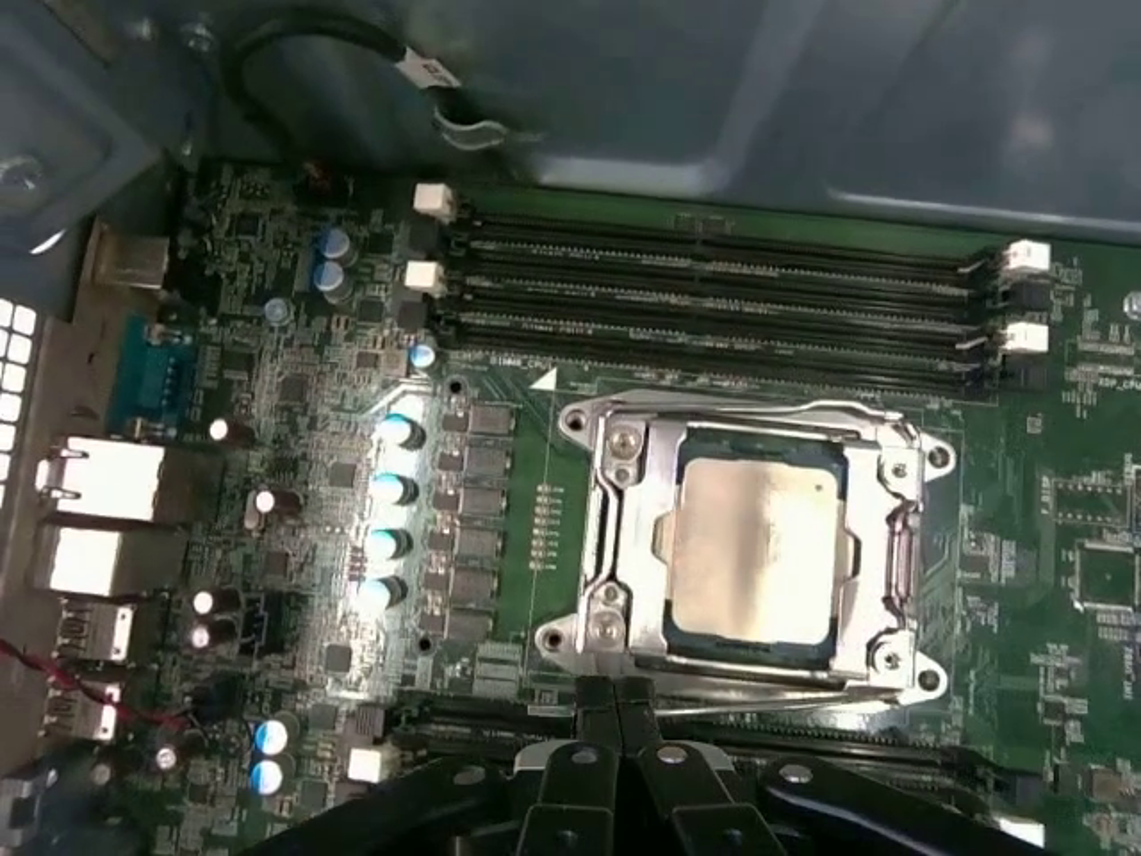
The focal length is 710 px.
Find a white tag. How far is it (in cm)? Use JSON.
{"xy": [425, 72], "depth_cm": 15.1}
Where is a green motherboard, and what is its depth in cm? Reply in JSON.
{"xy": [1027, 601], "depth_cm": 17.8}
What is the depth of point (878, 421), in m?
0.181
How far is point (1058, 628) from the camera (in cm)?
17.7
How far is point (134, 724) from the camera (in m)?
0.166
